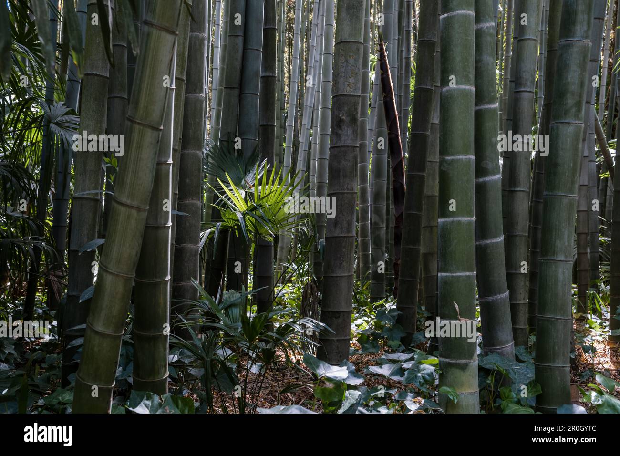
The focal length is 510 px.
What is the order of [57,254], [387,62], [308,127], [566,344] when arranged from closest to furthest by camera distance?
[566,344] → [57,254] → [387,62] → [308,127]

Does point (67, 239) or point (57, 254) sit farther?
point (67, 239)

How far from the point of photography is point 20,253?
9.99 ft

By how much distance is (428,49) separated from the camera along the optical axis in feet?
9.70

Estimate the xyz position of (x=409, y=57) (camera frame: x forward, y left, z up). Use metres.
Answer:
(4.68, -0.92, 1.56)

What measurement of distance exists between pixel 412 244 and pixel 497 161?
1078 mm

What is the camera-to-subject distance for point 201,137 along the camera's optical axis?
260 centimetres

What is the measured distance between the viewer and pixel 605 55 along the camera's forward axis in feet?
18.1

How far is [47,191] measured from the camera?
117 inches

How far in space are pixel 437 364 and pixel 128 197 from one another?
1.40m

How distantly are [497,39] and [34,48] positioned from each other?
18.7 feet

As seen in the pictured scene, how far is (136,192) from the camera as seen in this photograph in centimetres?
132

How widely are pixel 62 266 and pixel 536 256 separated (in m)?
2.93

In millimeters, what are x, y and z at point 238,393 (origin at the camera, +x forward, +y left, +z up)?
(2242, 315, -725)

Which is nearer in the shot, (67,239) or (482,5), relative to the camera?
(482,5)

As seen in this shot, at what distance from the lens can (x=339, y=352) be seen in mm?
2334

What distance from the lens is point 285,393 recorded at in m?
2.58

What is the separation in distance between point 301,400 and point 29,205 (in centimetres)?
238

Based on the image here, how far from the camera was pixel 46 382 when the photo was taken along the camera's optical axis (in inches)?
92.6

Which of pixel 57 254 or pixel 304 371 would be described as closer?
pixel 304 371

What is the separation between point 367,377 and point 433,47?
1917mm

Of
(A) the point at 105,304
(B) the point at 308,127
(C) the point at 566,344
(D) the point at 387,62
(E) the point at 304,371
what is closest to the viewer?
(A) the point at 105,304

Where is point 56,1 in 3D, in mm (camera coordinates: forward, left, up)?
(3391, 1680, 1502)
